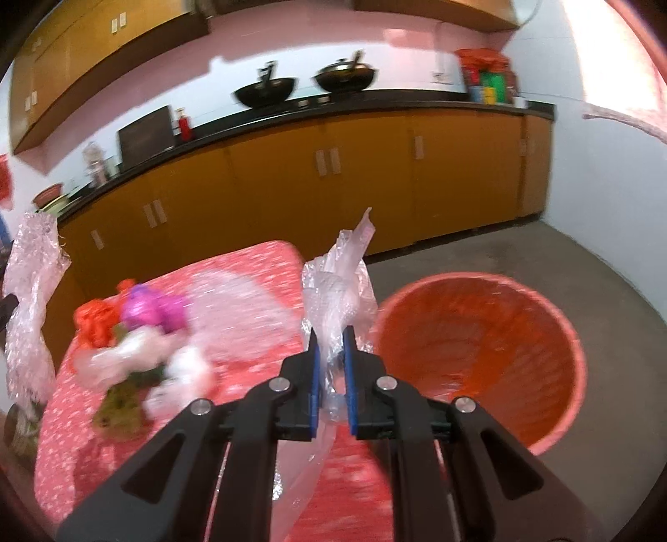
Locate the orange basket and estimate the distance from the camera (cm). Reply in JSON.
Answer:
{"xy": [479, 334], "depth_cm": 36.3}

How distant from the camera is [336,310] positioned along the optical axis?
111mm

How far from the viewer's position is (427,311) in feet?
1.17

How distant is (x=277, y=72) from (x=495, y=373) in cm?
162.9

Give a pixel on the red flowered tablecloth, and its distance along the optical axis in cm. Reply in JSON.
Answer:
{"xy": [258, 258], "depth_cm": 46.2}

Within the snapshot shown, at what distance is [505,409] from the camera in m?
0.29

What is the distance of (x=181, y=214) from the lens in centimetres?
91.5

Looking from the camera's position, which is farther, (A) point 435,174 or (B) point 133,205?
(A) point 435,174

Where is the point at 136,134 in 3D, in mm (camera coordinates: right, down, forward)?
(-1183, -833, 1030)

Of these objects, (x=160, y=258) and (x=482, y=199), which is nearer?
(x=160, y=258)

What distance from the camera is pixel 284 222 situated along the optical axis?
104.8 centimetres

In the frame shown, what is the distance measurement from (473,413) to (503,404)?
1.229ft

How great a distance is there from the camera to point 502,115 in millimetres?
927

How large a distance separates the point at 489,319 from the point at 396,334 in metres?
0.16

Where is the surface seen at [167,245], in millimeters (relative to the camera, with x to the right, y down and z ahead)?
(-734, -117, 967)

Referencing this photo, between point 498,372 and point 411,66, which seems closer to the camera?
point 498,372

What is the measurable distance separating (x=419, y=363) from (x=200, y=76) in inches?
66.81

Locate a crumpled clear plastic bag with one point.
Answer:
(340, 288)

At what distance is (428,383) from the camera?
415mm

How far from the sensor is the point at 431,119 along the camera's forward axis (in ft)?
3.00
